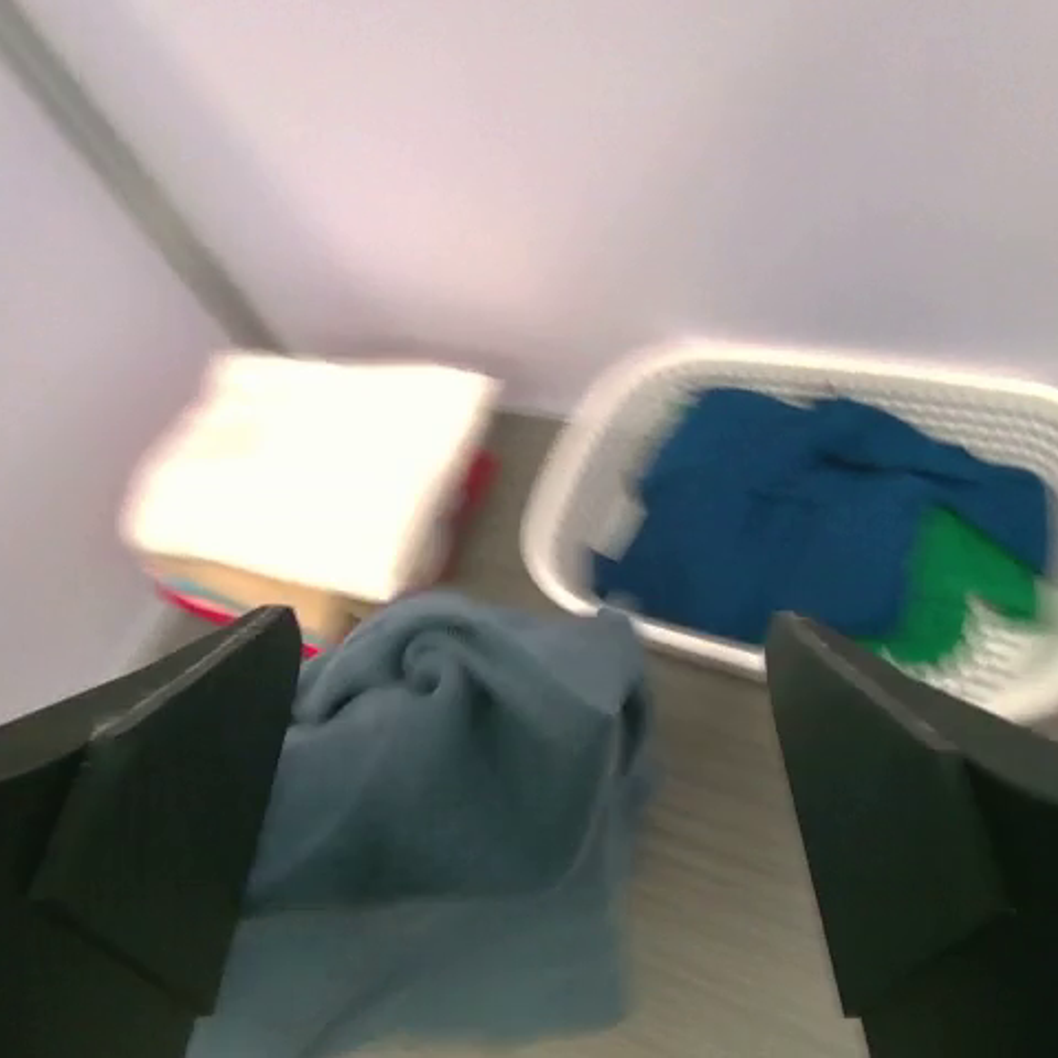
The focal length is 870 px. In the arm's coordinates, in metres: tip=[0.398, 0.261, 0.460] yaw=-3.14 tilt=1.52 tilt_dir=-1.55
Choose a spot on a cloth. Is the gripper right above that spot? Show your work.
Cloth: at (781, 505)
Where the gripper would land: (789, 1003)
Error right in the picture ≈ 0.048 m
Error up in the picture ≈ 0.268 m
Picture right, in the arm's axes = (cos(yaw), sin(yaw)) = (cos(-3.14), sin(-3.14)) = (-1.000, -0.002)
Picture up, in the arm's axes = (-sin(yaw), cos(yaw)) = (0.002, -1.000)
Move = error right · picture right + error up · picture up = 0.048 · (-1.000, -0.002) + 0.268 · (0.002, -1.000) = (-0.047, -0.268) m
Goal = tip + move = (0.398, 0.261) + (-0.047, -0.268) = (0.351, -0.007) m
Length of the move = √((-0.047)² + (-0.268)²) = 0.272 m
Lined up (within 0.02 m)? 0.272 ≥ 0.02, so no
